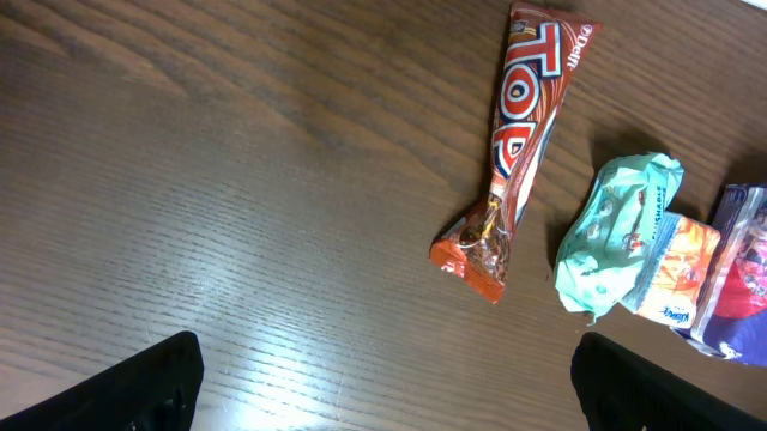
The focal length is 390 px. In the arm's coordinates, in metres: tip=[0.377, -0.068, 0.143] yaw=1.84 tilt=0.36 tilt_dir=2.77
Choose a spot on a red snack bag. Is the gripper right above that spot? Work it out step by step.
Red snack bag: pixel (549, 35)
Spot straight below the gripper: (333, 230)
Offset right in the picture ≈ 0.115 m
Offset up in the picture ≈ 0.111 m
Picture right, in the arm's axes = (cos(yaw), sin(yaw)) = (cos(1.84), sin(1.84)) = (-0.266, 0.964)
Picture up, in the arm's axes = (-sin(yaw), cos(yaw)) = (-0.964, -0.266)
Move = offset right × picture right + offset up × picture up = 0.115 × (-0.266, 0.964) + 0.111 × (-0.964, -0.266) = (-0.138, 0.081) m
New position = tip + move = (0.377, -0.068) + (-0.138, 0.081) = (0.239, 0.013) m
Distance to move = √((-0.138)² + 0.081²) = 0.160 m
Lined up (within 0.02 m)? 0.160 ≥ 0.02, so no
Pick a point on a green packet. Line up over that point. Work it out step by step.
Green packet: pixel (608, 240)
Spot straight below the gripper: (333, 230)
Offset right in the picture ≈ 0.168 m
Offset up in the picture ≈ -0.005 m
Picture right, in the arm's axes = (cos(yaw), sin(yaw)) = (cos(1.84), sin(1.84)) = (-0.266, 0.964)
Picture up, in the arm's axes = (-sin(yaw), cos(yaw)) = (-0.964, -0.266)
Move = offset right × picture right + offset up × picture up = 0.168 × (-0.266, 0.964) + (-0.005) × (-0.964, -0.266) = (-0.040, 0.163) m
New position = tip + move = (0.377, -0.068) + (-0.040, 0.163) = (0.337, 0.095) m
Distance to move = √((-0.040)² + 0.163²) = 0.168 m
Lined up before moving (within 0.02 m)? 0.168 ≥ 0.02, so no
